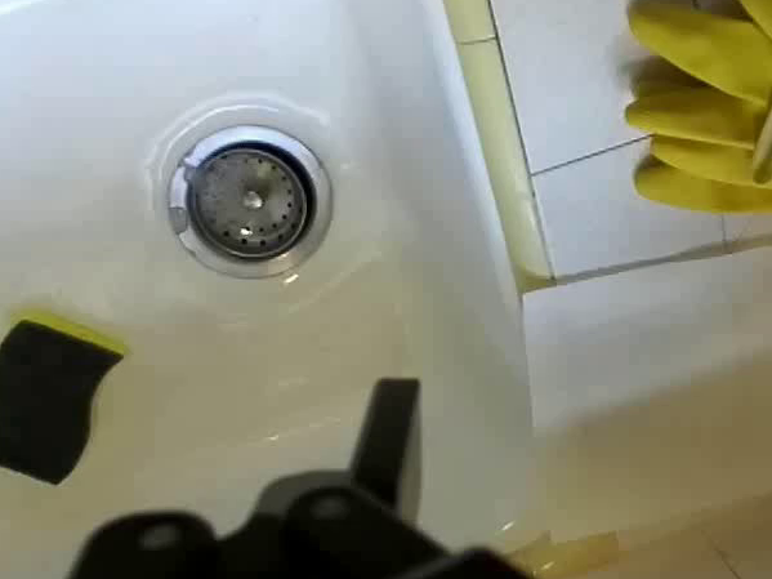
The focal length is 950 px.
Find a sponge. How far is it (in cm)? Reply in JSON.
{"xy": [57, 356], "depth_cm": 65.3}
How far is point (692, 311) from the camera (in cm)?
59.0
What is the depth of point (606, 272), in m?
0.567
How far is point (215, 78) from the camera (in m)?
0.620
